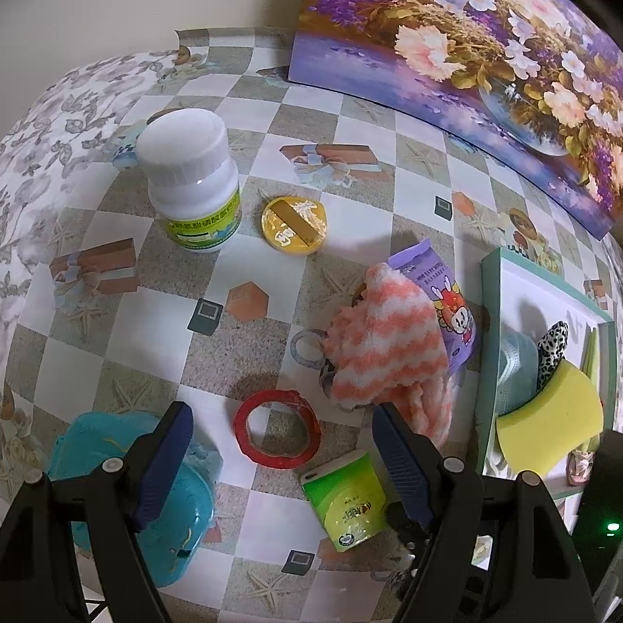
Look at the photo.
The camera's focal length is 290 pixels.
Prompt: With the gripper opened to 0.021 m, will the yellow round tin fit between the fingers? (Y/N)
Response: N.

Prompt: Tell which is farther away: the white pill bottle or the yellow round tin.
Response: The yellow round tin is more distant.

